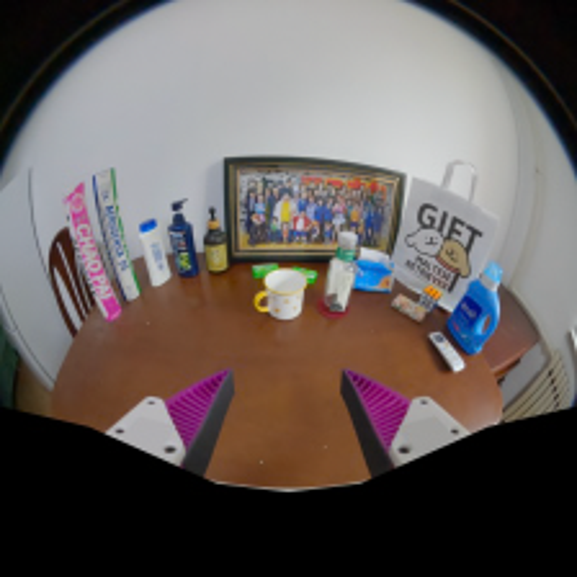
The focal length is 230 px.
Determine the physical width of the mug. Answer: 8.0 centimetres
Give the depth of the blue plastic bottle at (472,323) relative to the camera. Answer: 42.4 centimetres
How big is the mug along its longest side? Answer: 11.5 centimetres
